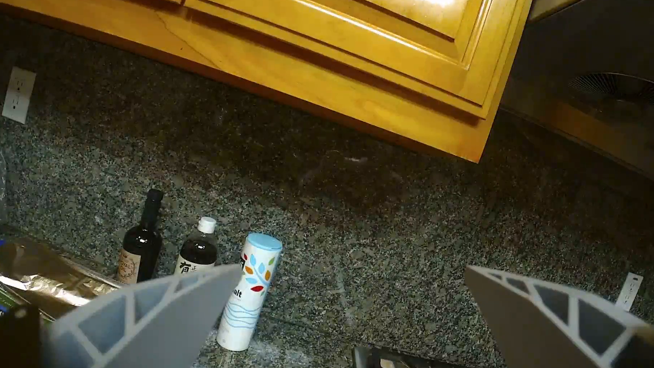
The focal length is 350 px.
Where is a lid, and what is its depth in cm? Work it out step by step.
Position in the image: (263, 242)
Opposite edges: (247, 235), (281, 248)
Span in pixels = √((281 − 247)² + (248 − 235)²) = 36 px
Actual span ≈ 6.5 cm
Depth = focal length × actual span ÷ span in pixels = 350 × 6.5 ÷ 36 = 63.2 cm
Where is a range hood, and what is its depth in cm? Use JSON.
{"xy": [641, 38], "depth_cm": 39.0}
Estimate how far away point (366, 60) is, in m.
0.43
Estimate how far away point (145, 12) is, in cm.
40.6
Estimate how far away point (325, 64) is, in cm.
44.5
